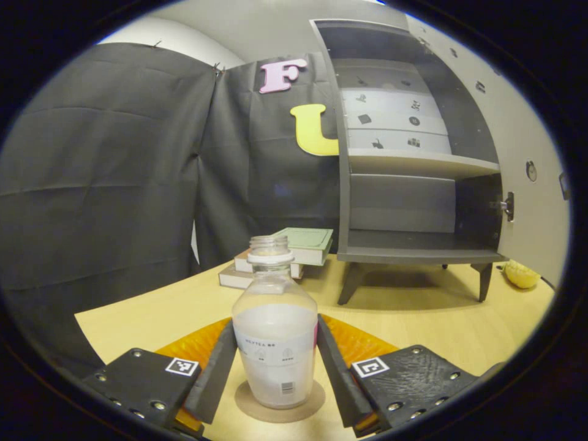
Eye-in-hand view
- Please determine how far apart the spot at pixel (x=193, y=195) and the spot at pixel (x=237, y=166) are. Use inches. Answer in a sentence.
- A straight line from the spot at pixel (x=193, y=195) to the spot at pixel (x=237, y=166) would be 11.0 in long.
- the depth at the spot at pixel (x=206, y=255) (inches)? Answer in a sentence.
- The spot at pixel (x=206, y=255) is at a depth of 38.0 in.
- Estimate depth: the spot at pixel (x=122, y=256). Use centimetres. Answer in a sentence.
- The estimated depth of the spot at pixel (x=122, y=256) from the camera is 52.7 cm.
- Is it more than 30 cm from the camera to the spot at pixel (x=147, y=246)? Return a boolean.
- True
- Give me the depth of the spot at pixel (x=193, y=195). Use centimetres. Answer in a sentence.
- The spot at pixel (x=193, y=195) is at a depth of 87.7 cm.
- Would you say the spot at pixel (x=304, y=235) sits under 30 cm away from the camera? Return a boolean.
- False
